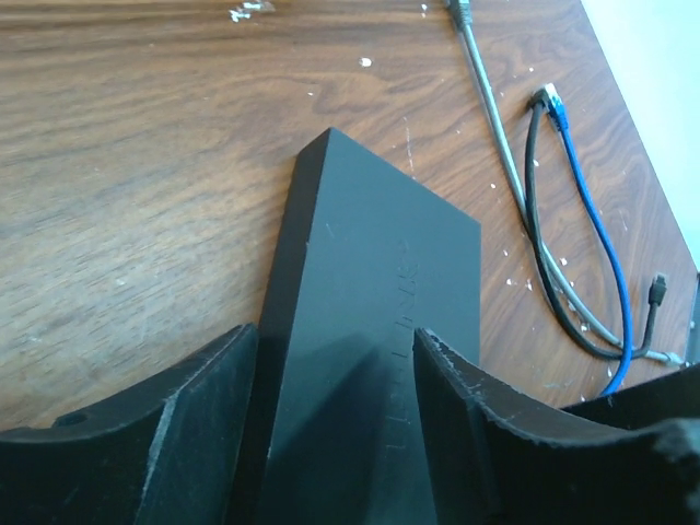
[request] what is distance of the spot at (1, 225) to the camera
[reply] 115 mm
[request] I'm trying to tell which is farther from the camera, the spot at (453, 79) or the spot at (108, 295).
[reply] the spot at (453, 79)
[request] Which would the camera see as farther away: the spot at (220, 391) or the spot at (625, 66)?
[reply] the spot at (625, 66)
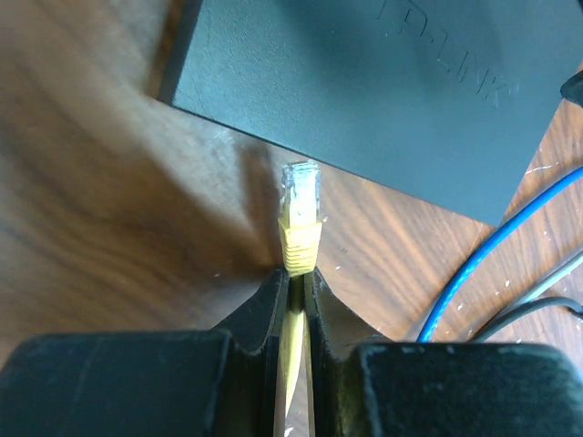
[request] what is distance of the spot at (445, 15) to the camera
[reply] 113 mm
[request] I'm trying to tell which is farther from the camera, the spot at (276, 55) or the spot at (507, 262).
[reply] the spot at (507, 262)
[request] Which would the camera see as farther away: the spot at (164, 129) or the spot at (454, 181)?
[reply] the spot at (454, 181)
